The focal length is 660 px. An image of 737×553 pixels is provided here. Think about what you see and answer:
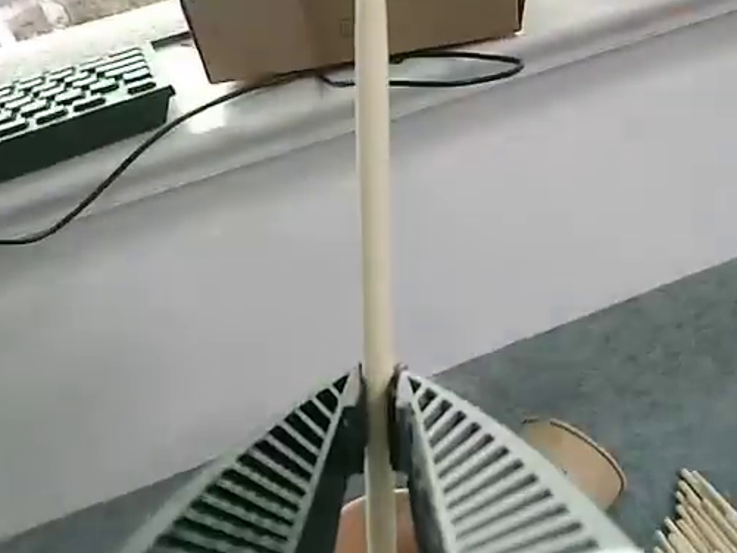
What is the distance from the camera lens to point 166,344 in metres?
0.471

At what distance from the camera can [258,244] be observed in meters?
0.446

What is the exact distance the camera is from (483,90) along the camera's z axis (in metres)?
0.425

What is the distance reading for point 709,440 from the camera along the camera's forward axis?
0.452 metres

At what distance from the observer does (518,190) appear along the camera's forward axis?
1.579ft

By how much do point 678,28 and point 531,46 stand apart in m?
0.121

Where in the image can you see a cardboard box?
(346, 5)

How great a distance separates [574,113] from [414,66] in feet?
0.461

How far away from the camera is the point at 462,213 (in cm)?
47.9

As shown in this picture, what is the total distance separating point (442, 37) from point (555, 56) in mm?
78

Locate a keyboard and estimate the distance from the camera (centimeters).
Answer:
(41, 112), 37.4 centimeters

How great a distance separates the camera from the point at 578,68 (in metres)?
0.436

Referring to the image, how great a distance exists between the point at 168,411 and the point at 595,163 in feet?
1.204

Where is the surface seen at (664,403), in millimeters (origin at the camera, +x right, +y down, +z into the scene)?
(222, 95, 486)

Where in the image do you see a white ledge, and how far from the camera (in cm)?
(527,180), 47.8 cm

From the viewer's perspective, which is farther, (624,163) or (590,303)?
(590,303)

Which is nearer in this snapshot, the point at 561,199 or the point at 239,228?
the point at 239,228

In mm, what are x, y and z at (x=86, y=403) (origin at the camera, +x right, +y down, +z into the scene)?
(-198, 89, 480)

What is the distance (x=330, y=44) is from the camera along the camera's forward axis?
0.371m
